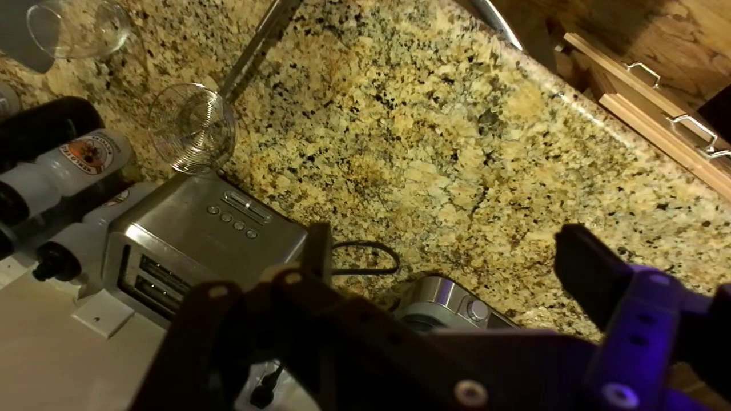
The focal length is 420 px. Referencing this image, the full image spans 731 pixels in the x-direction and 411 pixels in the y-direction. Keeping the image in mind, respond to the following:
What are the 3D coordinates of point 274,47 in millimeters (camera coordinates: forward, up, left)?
(582, 222, 130)

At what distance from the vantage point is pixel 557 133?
53.0 centimetres

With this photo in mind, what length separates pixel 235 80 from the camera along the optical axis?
60.9 cm

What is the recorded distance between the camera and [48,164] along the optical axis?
64.4cm

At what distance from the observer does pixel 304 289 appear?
0.364ft

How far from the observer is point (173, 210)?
0.624 metres

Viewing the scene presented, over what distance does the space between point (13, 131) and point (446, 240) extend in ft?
2.240

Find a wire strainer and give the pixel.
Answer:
(194, 128)

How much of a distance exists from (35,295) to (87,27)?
432 millimetres

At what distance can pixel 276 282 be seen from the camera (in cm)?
11.4

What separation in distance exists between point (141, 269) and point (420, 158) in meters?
0.444

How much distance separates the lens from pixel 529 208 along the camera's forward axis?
59.4 centimetres

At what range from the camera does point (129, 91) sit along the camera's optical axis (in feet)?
2.289

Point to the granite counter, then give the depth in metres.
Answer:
(428,143), 0.587 metres

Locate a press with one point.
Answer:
(440, 299)

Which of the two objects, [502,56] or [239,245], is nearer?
[502,56]

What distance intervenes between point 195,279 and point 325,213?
0.228 metres

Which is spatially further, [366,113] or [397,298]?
[397,298]

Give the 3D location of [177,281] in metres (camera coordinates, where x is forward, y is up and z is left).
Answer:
(0.618, -0.111, 0.282)

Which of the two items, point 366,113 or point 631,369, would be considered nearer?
point 631,369
